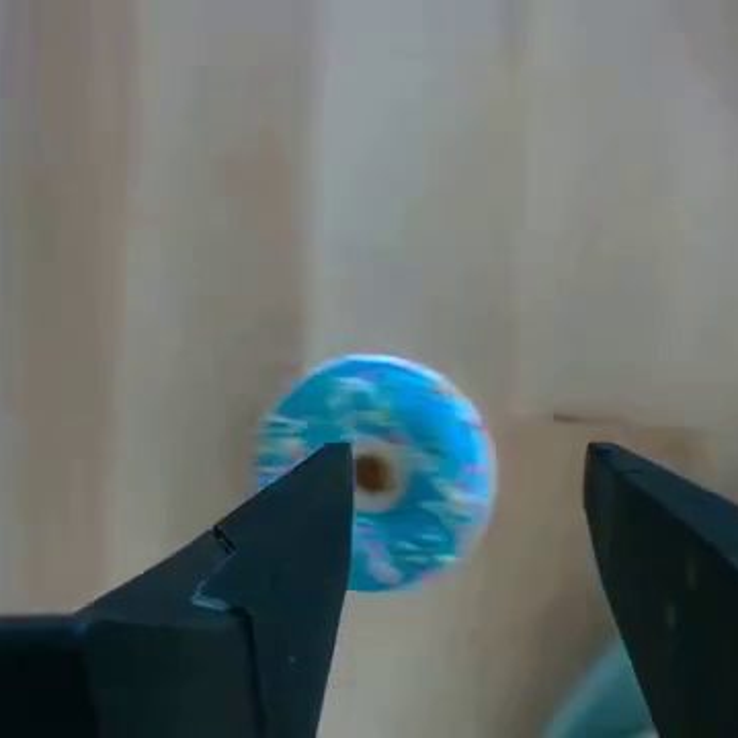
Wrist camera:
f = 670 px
**Question:** How far past the fingertips, in the pointing direction, is the small blue-iced donut located at <374, 474>?
**Answer:** around 2.1 centimeters

**Question:** Check whether the end effector's approach axis comes within 4.5 centimeters of the small blue-iced donut located at <374, 474>. Return a boolean.
**Answer:** true

